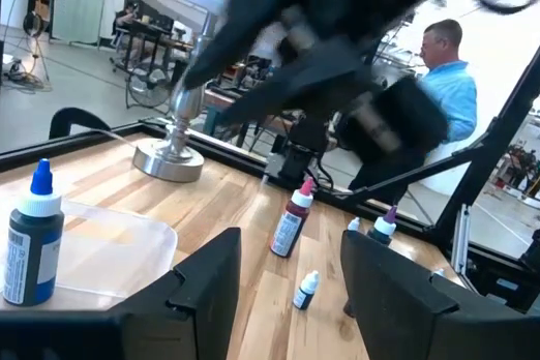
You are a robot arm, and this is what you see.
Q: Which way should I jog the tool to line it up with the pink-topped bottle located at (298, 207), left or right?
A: right
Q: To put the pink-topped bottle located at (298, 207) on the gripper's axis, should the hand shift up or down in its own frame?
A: down
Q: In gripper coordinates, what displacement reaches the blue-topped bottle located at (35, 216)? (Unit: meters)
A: left 0.182, then down 0.048, then forward 0.128
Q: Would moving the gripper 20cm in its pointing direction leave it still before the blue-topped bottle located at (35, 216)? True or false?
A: False.
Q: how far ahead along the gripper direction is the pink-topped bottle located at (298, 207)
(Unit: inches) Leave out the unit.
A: 13.1
